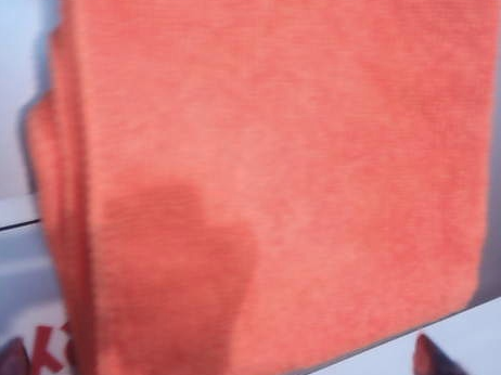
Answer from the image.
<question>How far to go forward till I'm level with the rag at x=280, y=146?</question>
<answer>7.9 centimetres</answer>
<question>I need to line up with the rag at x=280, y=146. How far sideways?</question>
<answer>Right by 1.3 centimetres</answer>
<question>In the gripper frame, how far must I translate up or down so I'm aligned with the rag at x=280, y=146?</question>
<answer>Up by 0.4 centimetres</answer>
